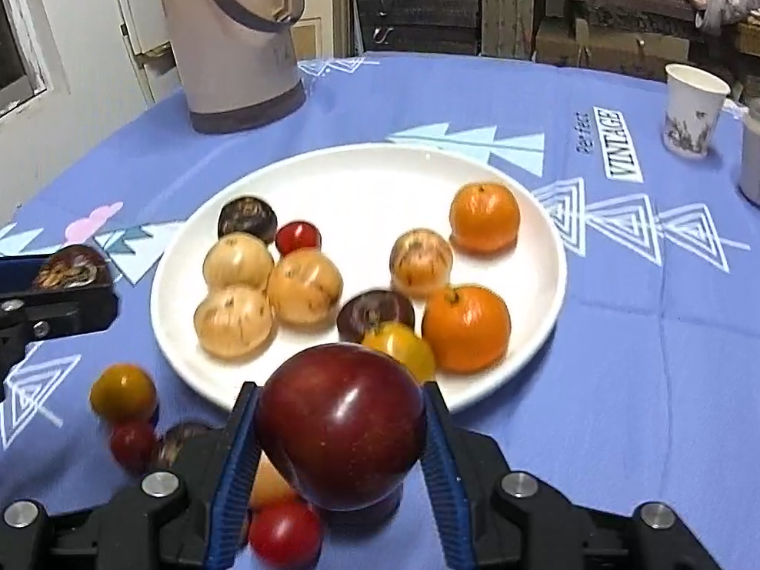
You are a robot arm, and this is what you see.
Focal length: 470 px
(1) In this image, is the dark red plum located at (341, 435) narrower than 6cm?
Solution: yes
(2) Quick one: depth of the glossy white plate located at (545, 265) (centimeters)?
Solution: 26cm
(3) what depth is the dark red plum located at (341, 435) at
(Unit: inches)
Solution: 4in
